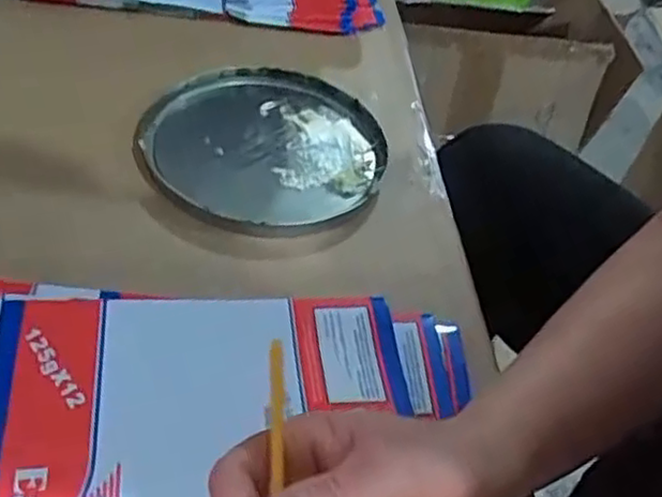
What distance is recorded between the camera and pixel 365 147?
526mm

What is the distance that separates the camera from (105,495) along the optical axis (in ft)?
1.029

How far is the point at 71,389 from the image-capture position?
342 mm

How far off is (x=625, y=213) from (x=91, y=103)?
481mm

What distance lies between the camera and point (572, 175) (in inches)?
22.08

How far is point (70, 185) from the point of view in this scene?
1.458 feet

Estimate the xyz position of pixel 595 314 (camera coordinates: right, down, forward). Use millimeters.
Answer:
(131, 33, 370)

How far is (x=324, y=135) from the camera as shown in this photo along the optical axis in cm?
52.7

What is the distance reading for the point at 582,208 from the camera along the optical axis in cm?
56.1

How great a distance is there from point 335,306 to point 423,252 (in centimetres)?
8.7

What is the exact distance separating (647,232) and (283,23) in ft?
1.176

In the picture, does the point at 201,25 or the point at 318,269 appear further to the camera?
the point at 201,25

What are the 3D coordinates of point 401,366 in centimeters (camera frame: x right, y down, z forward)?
(3.7, 6.3, 39.2)

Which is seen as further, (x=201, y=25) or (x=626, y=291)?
(x=201, y=25)

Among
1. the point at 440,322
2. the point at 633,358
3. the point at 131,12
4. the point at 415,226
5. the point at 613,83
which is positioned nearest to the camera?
the point at 633,358

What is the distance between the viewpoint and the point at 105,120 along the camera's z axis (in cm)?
70.6

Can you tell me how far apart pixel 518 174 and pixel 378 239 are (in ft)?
0.512

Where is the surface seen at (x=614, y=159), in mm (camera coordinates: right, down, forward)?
(772, -245, 2031)

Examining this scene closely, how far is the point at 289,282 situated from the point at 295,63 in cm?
29.6

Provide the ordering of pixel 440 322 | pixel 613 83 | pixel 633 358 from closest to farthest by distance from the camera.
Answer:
1. pixel 633 358
2. pixel 440 322
3. pixel 613 83

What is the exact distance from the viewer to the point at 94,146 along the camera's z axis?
724mm

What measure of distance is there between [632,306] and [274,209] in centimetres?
22.5

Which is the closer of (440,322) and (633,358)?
(633,358)
